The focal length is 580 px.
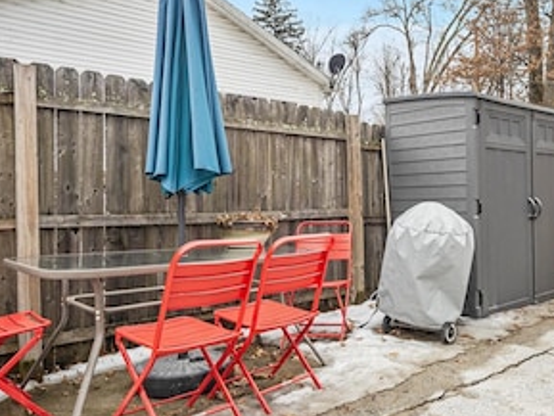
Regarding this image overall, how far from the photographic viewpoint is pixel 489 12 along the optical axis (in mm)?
12544

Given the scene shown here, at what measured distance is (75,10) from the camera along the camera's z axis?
10103 mm

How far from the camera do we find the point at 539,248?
18.7 feet

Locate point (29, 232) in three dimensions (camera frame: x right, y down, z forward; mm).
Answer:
(-1510, 150, 4121)

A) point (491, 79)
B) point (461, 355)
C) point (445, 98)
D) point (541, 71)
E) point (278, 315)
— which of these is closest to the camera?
point (278, 315)

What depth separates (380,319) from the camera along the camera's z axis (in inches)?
209

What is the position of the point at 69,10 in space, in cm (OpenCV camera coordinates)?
(-316, -314, 1005)

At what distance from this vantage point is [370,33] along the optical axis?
2047cm

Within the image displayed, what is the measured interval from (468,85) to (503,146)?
9.31m

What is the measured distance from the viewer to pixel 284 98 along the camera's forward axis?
477 inches

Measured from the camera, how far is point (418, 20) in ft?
59.9

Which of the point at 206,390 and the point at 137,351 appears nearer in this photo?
the point at 206,390

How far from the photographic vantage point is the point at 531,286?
18.5 ft

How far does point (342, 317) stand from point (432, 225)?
3.70 ft

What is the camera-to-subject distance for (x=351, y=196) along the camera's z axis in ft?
19.1

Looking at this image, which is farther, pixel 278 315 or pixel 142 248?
pixel 142 248

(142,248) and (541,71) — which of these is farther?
(541,71)

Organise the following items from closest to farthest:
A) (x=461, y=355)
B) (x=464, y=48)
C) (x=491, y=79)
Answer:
(x=461, y=355), (x=491, y=79), (x=464, y=48)

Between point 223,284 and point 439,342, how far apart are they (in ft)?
7.44

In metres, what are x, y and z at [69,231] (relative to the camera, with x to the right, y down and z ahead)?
(-1.34, 0.15, 4.33)

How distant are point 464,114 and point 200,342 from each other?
3186 millimetres

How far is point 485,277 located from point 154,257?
298 cm

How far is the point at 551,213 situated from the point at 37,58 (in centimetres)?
803
